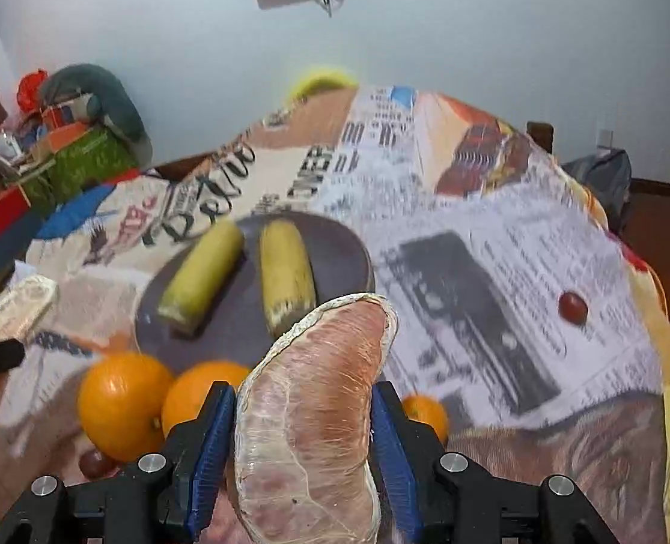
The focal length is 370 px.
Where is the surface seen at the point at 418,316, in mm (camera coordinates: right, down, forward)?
(57, 29, 249)

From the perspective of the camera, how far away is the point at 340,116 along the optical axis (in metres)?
0.594

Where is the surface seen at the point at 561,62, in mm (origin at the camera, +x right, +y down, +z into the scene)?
(943, -871, 1134)

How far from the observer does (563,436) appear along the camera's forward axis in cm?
17.6

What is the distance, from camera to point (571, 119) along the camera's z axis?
1.288 meters

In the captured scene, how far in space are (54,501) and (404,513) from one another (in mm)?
74

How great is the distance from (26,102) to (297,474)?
224.7cm

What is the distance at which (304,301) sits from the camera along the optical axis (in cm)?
23.6

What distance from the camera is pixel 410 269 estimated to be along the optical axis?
28.4 cm

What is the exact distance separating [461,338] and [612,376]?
0.118 meters

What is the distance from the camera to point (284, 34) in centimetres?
124.2

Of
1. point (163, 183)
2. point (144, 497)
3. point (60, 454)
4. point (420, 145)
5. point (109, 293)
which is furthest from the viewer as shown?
point (163, 183)

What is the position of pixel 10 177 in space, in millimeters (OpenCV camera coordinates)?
(-1521, -503, 1230)

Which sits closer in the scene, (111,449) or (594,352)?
(111,449)

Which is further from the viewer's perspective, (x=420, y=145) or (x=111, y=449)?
(x=420, y=145)

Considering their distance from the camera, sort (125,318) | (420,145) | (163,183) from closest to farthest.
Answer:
(125,318)
(420,145)
(163,183)

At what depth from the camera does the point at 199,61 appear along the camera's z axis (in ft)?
4.346

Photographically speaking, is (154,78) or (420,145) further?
(154,78)

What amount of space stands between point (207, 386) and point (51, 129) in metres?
1.750

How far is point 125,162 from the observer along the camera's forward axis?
61.18 inches

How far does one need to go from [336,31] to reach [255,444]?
4.904ft

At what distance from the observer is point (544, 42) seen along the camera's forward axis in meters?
1.099

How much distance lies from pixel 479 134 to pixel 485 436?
48.5 cm
